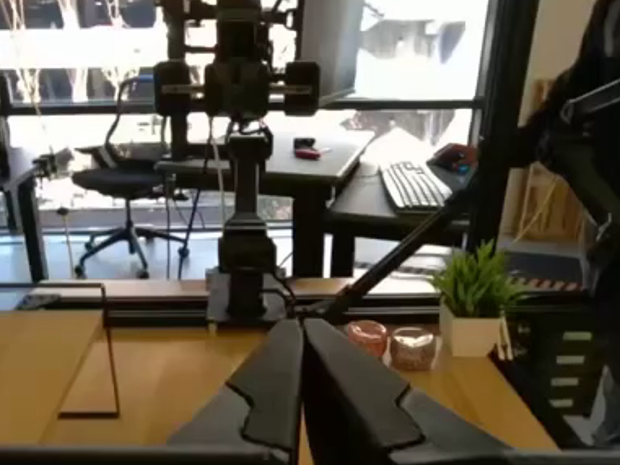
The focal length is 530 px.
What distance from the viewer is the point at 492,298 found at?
2.408 feet

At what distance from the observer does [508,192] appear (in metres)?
0.790

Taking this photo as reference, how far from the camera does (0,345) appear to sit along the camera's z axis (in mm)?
487

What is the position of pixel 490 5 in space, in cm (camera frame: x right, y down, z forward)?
(113.9, -145.0, 355.6)

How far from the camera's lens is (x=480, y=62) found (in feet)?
12.009

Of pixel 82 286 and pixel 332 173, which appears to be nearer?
pixel 82 286

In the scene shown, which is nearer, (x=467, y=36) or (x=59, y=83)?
(x=59, y=83)

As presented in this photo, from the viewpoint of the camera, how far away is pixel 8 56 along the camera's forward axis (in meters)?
3.140

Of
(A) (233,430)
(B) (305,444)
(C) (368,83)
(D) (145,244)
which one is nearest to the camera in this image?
(A) (233,430)

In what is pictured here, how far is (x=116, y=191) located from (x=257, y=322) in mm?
2370

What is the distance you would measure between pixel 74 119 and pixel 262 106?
316.6cm

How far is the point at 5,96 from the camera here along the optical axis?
3200mm

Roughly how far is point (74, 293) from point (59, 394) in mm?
492

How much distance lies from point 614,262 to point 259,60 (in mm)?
654

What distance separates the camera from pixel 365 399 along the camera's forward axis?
0.233 ft

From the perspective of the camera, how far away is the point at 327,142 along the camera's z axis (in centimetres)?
146.6

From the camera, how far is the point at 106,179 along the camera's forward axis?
2.903 meters

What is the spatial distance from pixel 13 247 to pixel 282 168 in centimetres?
264.6

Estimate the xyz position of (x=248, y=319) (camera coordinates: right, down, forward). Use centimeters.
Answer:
(-9.9, 13.8, 82.1)

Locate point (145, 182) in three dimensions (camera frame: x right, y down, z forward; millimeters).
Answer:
(-950, -285, 2954)

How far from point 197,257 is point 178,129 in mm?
1892

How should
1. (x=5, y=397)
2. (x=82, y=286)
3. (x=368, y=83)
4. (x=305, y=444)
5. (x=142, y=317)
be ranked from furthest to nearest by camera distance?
(x=368, y=83)
(x=82, y=286)
(x=142, y=317)
(x=305, y=444)
(x=5, y=397)
